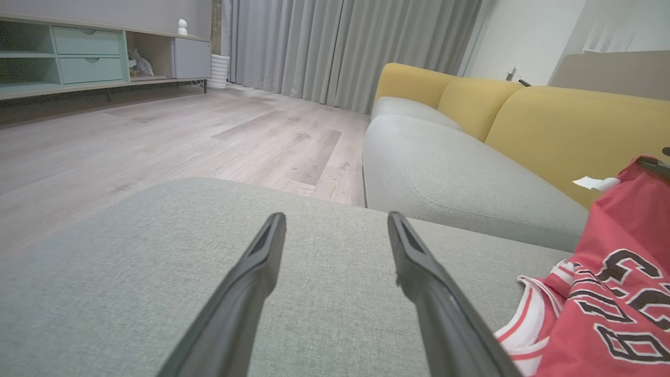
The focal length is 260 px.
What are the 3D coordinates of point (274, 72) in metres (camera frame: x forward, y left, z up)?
(3.348, 0.804, 1.684)

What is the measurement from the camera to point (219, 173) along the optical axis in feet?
3.765

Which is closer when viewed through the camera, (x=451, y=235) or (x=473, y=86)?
(x=451, y=235)

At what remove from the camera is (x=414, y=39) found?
303.2 cm

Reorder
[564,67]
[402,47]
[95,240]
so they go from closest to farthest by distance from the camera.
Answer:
1. [95,240]
2. [564,67]
3. [402,47]

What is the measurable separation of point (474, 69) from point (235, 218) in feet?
10.281

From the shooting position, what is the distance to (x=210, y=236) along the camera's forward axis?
0.255 meters

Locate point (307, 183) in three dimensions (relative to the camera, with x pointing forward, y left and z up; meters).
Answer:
(1.238, 0.135, 0.081)

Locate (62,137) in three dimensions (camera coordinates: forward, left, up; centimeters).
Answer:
(114.9, 129.7, 29.6)

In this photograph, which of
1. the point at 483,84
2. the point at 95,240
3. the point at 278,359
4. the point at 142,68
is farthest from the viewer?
the point at 142,68

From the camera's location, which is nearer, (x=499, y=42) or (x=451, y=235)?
(x=451, y=235)

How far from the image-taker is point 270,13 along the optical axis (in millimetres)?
3061

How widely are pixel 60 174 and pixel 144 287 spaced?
1141 millimetres

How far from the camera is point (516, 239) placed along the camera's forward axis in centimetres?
53.9

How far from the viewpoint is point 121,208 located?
0.900 feet

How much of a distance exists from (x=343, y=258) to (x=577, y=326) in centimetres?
18.9

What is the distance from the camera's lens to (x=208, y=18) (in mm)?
2705

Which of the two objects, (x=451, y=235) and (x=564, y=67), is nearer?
(x=451, y=235)

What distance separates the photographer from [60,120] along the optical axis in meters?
1.309

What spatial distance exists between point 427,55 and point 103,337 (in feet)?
12.138

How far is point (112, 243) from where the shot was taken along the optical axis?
0.741 feet

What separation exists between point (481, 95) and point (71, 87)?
2.399 m

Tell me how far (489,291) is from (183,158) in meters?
1.331
